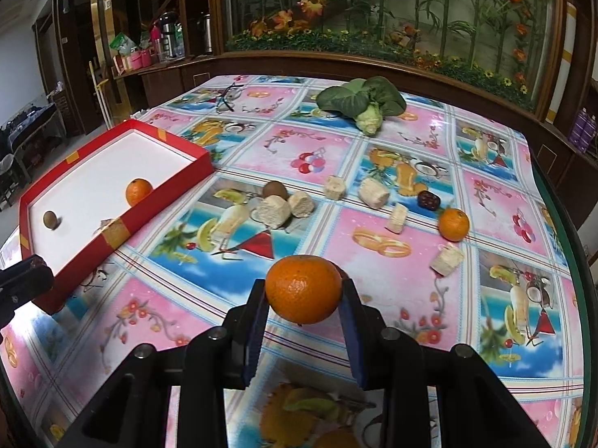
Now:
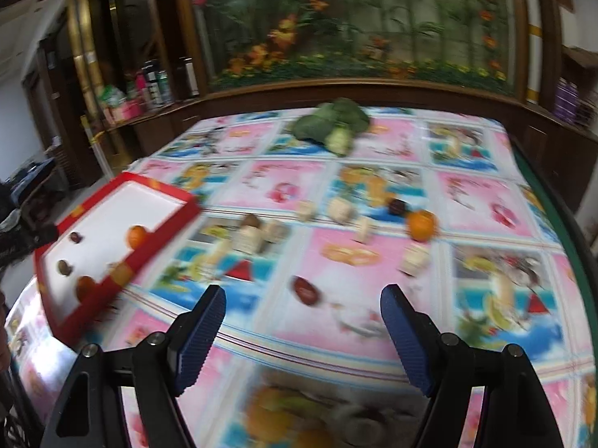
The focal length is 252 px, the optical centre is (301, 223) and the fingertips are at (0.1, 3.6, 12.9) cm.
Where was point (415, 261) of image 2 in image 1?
[450, 261]
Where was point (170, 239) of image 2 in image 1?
[176, 199]
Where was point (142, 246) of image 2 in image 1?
[143, 203]
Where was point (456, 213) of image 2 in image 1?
[482, 217]
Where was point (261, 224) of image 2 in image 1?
[288, 196]
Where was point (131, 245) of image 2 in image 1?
[131, 201]
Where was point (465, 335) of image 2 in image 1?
[485, 343]
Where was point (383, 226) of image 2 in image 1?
[415, 218]
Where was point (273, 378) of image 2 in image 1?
[294, 374]
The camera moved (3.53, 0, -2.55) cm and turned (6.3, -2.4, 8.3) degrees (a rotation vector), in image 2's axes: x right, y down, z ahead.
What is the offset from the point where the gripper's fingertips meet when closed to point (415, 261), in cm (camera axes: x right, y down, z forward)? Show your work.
Same point in image 1: (450, 261)
Lens distortion: too large to triangulate
Depth ≈ 20.0 cm
Right of the camera ≈ 9.8 cm
Down from the camera ≈ 3.2 cm
Offset = (right, down, depth) - fingertips = (9.8, 3.2, 20.0) - (0.1, 3.6, 12.9) = (9.7, -0.4, 7.1) cm
Would the fingertips close on that exact spot? no
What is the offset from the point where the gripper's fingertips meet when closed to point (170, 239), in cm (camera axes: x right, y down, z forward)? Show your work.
Same point in image 1: (176, 199)
Lens distortion: too large to triangulate
Depth ≈ 27.4 cm
Right of the camera ≈ -15.9 cm
Down from the camera ≈ 1.9 cm
Offset = (right, down, depth) - fingertips = (-15.9, 1.9, 27.4) - (0.1, 3.6, 12.9) = (-16.0, -1.7, 14.5) cm
Would the fingertips close on that exact spot? no
